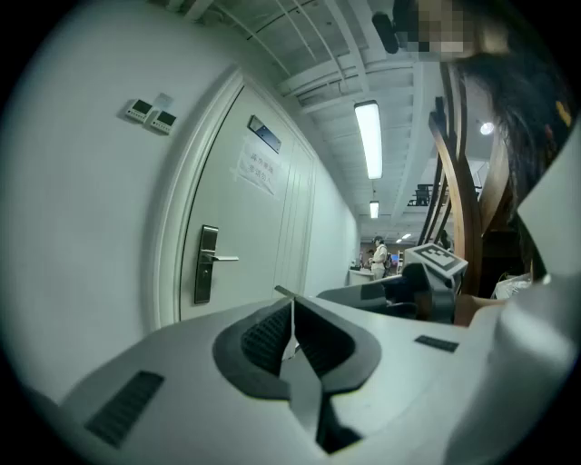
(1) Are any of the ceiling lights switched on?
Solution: Yes, the long ceiling lights are glowing.
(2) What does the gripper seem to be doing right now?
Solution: No clear task is visible; the gripper seems to be held up near a door, with nothing obvious in its grasp.
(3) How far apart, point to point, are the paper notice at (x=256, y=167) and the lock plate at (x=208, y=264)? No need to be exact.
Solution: The estimated distance from the lock plate at (x=208, y=264) to the paper notice at (x=256, y=167) is 57 centimetres.
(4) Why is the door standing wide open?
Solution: It isn't; the door looks closed.
